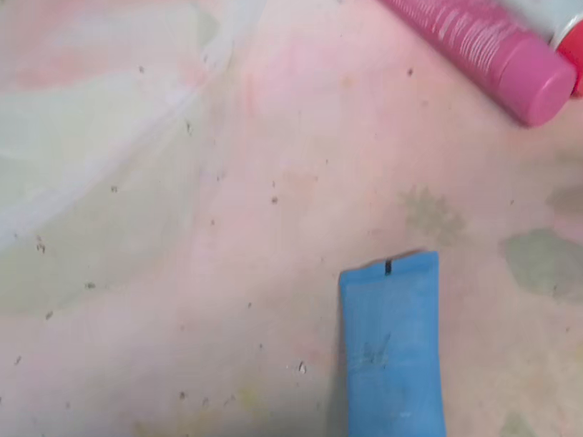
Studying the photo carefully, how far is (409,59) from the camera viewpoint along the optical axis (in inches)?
10.05

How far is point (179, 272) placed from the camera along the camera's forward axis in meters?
0.235

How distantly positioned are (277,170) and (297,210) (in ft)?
0.077

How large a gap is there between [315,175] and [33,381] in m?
0.150

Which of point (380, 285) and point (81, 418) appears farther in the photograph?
point (81, 418)

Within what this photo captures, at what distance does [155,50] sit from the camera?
0.295 m

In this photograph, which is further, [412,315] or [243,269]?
[243,269]

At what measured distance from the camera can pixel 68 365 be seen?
0.228m

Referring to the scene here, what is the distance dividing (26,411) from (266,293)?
110 millimetres

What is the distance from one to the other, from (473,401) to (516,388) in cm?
1.8

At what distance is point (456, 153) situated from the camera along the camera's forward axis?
0.742 ft

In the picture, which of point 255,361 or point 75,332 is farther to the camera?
point 75,332

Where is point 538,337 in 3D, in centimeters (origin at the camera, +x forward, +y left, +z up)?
(18.1, -10.3, -4.6)

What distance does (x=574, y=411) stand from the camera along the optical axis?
16.6 cm

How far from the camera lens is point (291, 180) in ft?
0.792

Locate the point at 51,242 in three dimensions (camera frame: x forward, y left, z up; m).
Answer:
(0.258, 0.110, -0.013)

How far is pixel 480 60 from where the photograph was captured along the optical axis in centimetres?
22.3

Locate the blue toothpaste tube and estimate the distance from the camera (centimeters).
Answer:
[395, 434], 15.8 centimeters
